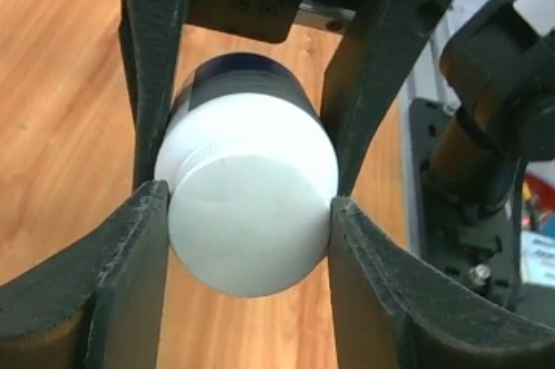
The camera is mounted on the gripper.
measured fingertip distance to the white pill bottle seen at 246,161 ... 18 millimeters.
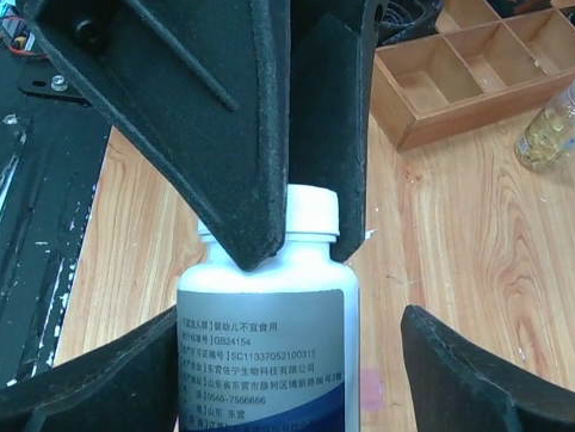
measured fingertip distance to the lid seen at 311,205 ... 46 millimeters.
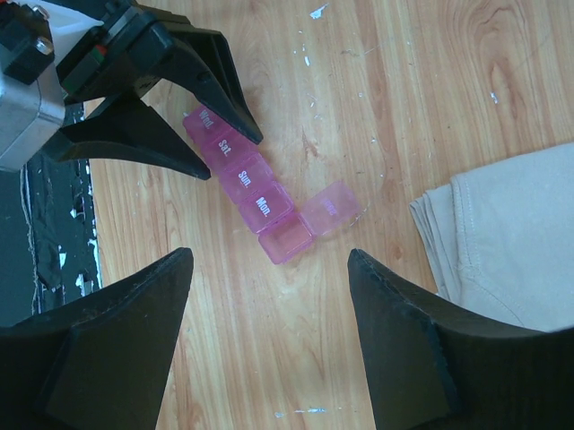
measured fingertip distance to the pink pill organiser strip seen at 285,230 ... 127 millimeters.
